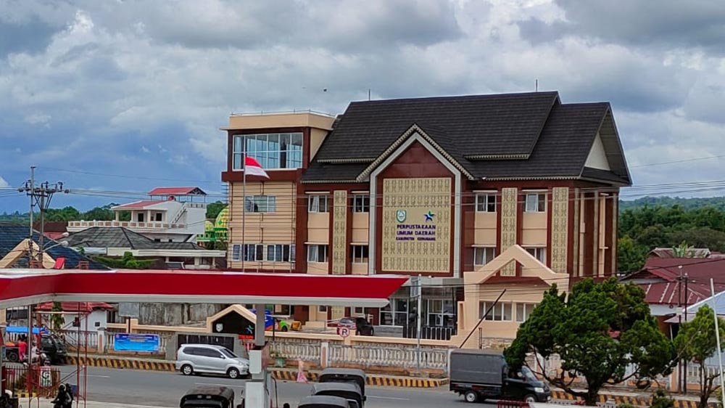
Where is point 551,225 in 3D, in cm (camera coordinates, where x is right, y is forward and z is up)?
(934, 4906, -106)

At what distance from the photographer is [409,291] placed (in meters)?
51.8

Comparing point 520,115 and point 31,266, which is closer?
point 31,266

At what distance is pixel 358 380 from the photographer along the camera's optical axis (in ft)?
98.4

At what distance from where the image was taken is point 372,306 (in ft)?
70.1

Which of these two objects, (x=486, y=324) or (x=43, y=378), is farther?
(x=486, y=324)

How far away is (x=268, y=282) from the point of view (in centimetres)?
2130

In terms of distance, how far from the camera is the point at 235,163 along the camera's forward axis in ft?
190

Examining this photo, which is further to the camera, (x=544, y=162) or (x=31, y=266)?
(x=544, y=162)

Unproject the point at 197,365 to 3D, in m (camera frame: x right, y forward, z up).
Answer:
(-6.43, 38.69, -6.29)

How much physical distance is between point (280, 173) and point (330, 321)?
8972 millimetres

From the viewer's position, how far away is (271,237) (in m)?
57.4

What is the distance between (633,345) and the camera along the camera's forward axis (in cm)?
2802

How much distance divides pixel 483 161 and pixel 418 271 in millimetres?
6673

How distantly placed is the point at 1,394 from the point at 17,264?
2767 centimetres

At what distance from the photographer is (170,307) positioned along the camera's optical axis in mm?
52656

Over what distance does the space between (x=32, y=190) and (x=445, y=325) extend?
849 inches

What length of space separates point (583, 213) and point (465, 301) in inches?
325

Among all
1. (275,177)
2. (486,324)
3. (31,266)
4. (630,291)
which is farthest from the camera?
(275,177)

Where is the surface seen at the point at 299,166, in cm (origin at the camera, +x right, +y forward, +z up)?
(-359, 5616, 211)

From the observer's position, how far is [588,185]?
165 ft

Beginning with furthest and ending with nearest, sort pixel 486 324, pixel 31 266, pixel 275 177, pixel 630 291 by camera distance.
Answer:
pixel 275 177, pixel 486 324, pixel 31 266, pixel 630 291

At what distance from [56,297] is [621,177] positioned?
38546 mm
